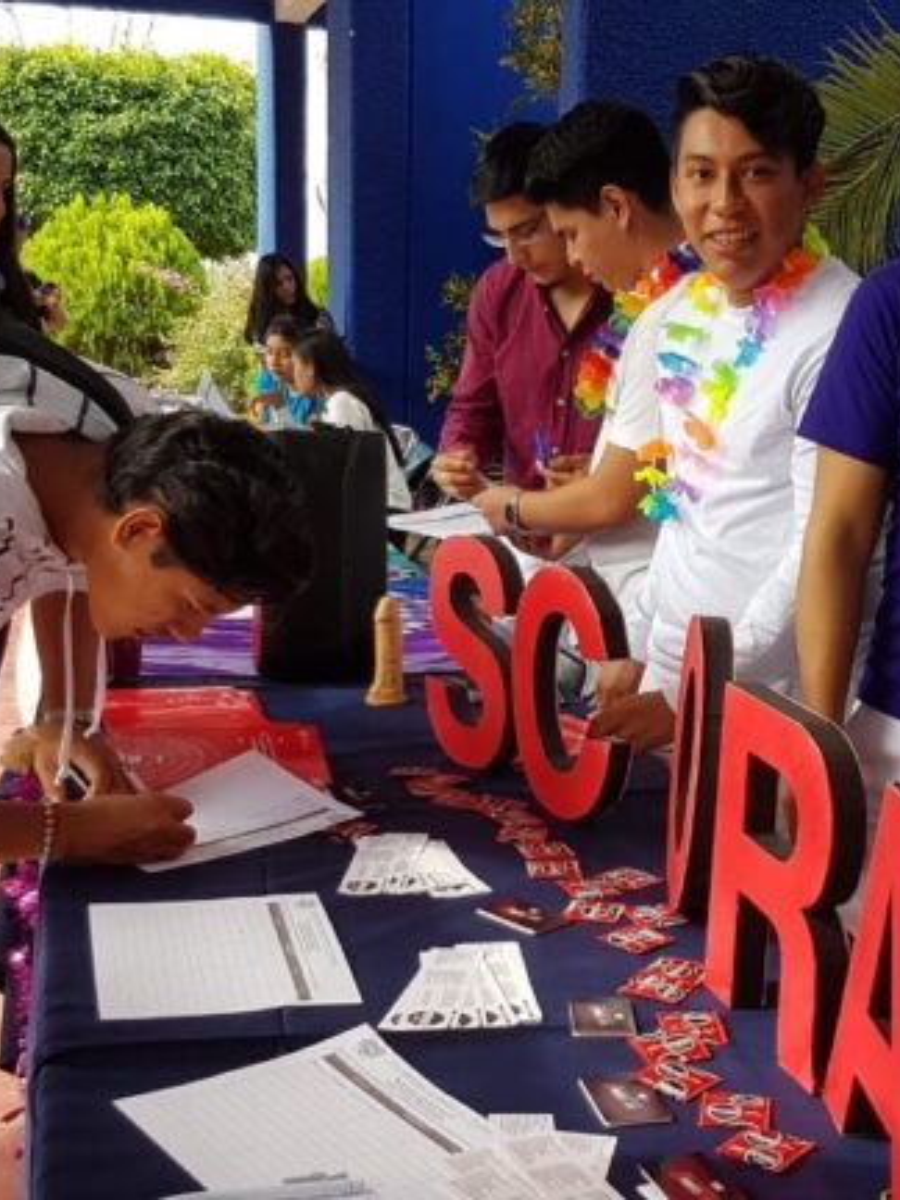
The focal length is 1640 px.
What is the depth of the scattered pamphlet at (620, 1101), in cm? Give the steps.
Edges: (578, 1080), (674, 1118)
Physical size ≈ 7.6 cm
Size in pixels = sqrt((674 - 578)^2 + (1118 - 1080)^2) = 103 px
Distance from the camera = focal length * physical size / size in pixels = 1640 * 7.6 / 103 = 121.0 cm
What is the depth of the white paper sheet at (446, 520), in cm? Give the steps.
Edges: (387, 526), (485, 516)
Physical size ≈ 17.0 cm
Size in pixels = sqrt((485 - 387)^2 + (526 - 516)^2) = 99 px
Distance from the camera = focal length * physical size / size in pixels = 1640 * 17.0 / 99 = 281.6 cm
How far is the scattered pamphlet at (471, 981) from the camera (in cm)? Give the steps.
Edges: (378, 1023), (543, 1017)
Physical size ≈ 14.1 cm
Size in pixels = sqrt((543 - 378)^2 + (1023 - 1017)^2) = 165 px
Distance from the camera = focal length * physical size / size in pixels = 1640 * 14.1 / 165 = 140.1 cm
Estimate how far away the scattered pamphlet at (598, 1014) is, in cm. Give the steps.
Edges: (568, 1017), (636, 1017)
Physical size ≈ 5.6 cm
Size in pixels = 636 - 568 = 68 px
Distance from the camera = focal length * physical size / size in pixels = 1640 * 5.6 / 68 = 135.1 cm
